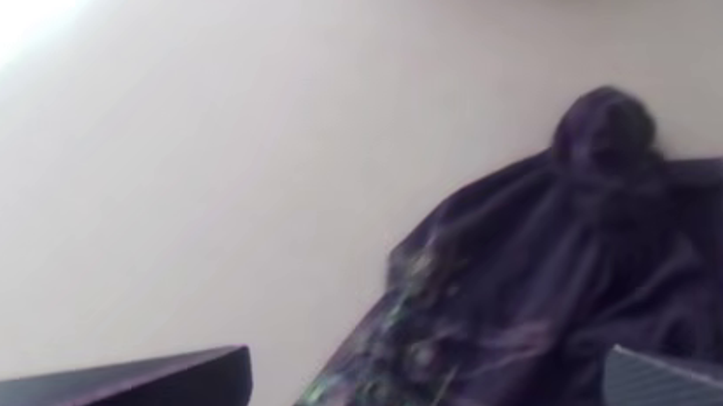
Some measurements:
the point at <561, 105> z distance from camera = 39.7 cm.
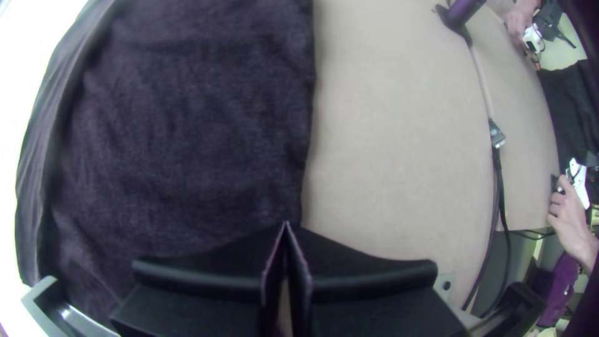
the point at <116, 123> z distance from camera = 12.8 cm.
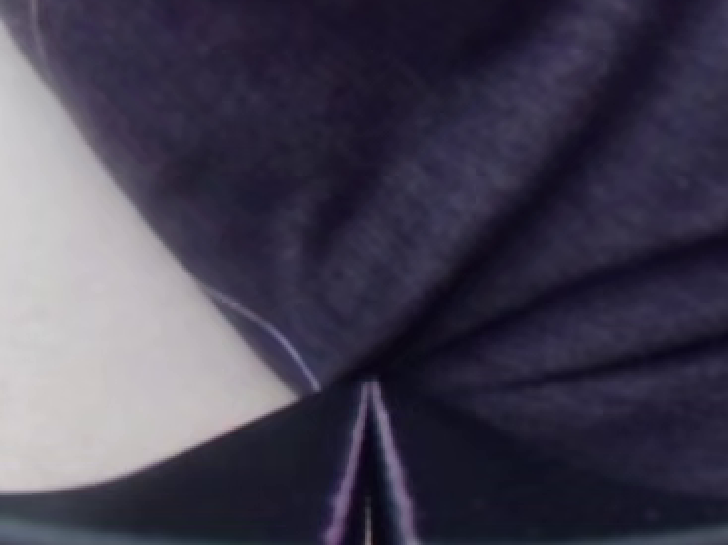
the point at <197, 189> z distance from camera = 10.4 cm.
